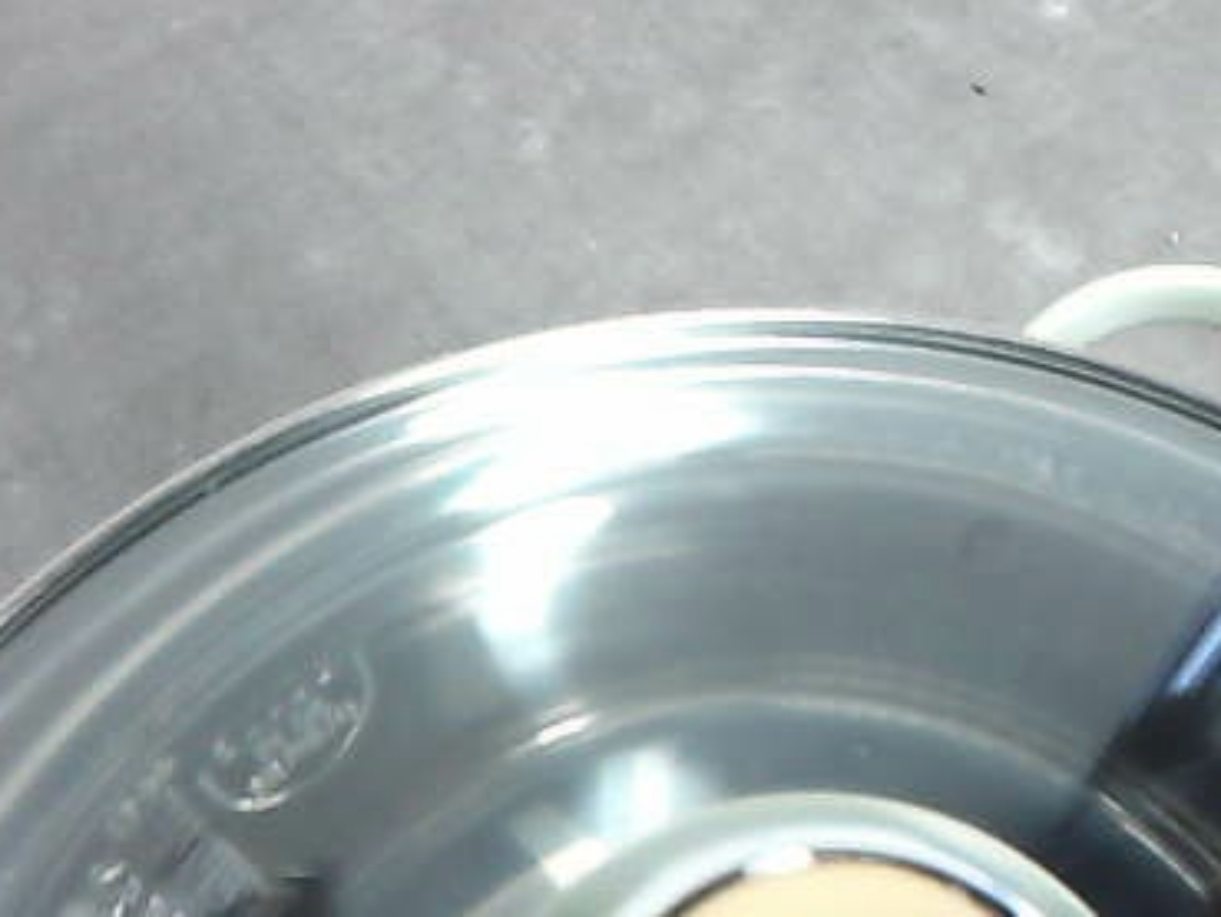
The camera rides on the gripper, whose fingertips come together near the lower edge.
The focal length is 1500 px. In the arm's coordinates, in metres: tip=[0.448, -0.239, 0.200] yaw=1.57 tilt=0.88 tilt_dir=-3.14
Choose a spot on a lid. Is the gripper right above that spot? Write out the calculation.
Lid: pixel (1037, 647)
Going straight down, the gripper lands at: (777, 904)
Offset right in the image ≈ 0.037 m
Offset up in the image ≈ 0.060 m
Image right, in the arm's axes = (cos(yaw), sin(yaw)) = (cos(1.57), sin(1.57)) = (0.001, 1.000)
Image up, in the arm's axes = (-sin(yaw), cos(yaw)) = (-1.000, 0.001)
Move = offset right * image right + offset up * image up = 0.037 * (0.001, 1.000) + 0.060 * (-1.000, 0.001) = (-0.060, 0.037) m
New position = tip + move = (0.448, -0.239) + (-0.060, 0.037) = (0.388, -0.202) m
Distance to move = sqrt((-0.060)^2 + 0.037^2) = 0.070 m
Lined up (within 0.02 m)? 0.070 >= 0.02, so no
